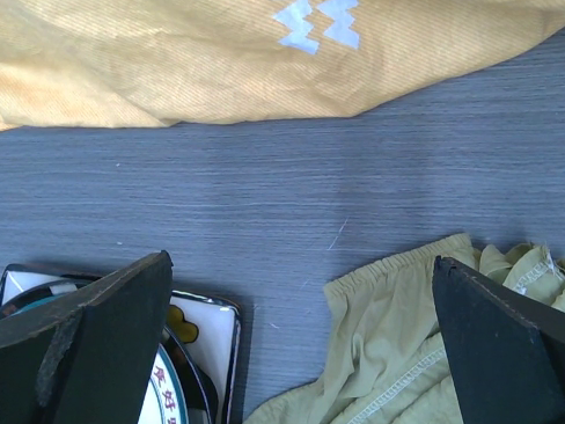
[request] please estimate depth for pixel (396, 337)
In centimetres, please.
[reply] It's about 26.1 centimetres away.
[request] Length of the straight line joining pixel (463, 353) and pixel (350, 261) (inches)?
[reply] About 7.8 inches apart.
